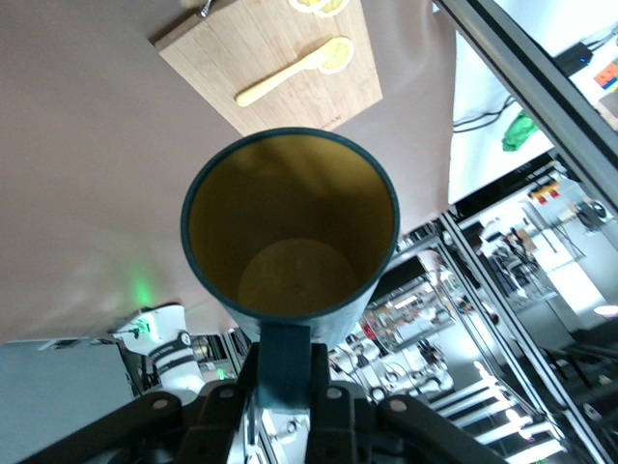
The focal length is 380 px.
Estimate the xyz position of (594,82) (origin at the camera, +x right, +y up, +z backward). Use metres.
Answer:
(0.863, 0.468, -1.134)

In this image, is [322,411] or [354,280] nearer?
[322,411]

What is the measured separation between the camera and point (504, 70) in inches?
18.13

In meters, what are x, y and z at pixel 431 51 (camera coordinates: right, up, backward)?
(0.206, 0.318, -0.641)

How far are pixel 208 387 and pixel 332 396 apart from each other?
0.139ft

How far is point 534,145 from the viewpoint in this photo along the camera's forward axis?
4.598 feet

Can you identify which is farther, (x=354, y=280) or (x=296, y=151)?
(x=354, y=280)

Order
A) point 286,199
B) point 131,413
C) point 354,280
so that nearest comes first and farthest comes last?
1. point 131,413
2. point 286,199
3. point 354,280

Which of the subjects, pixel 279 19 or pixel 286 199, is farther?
pixel 279 19

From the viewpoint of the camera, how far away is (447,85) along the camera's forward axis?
767mm

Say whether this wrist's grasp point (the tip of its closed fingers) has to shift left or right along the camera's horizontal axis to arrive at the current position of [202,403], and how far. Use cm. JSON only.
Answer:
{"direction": "left", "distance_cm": 2.5}

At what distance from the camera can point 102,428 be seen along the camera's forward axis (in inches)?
3.90

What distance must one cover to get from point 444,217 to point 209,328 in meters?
1.14

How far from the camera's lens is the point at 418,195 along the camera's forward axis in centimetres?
130.7

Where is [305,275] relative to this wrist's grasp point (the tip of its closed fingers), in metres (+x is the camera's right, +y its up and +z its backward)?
(0.006, 0.038, -0.069)

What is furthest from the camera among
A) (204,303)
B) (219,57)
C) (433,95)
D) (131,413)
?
(204,303)

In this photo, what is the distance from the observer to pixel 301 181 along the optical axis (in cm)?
19.4

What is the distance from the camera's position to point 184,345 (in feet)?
3.66

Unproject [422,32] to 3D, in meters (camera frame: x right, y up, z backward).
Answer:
(0.175, 0.322, -0.589)

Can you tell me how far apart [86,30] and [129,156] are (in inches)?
7.88

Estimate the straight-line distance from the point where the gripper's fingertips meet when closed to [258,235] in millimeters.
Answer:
88

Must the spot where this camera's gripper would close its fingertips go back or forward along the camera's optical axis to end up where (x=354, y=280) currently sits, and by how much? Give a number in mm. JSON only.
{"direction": "forward", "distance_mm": 64}

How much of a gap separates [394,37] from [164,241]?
1.961 feet

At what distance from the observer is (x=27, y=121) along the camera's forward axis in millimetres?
434

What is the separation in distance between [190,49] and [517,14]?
1.998ft

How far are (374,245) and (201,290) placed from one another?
107.5 centimetres

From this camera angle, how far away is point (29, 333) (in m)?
0.90
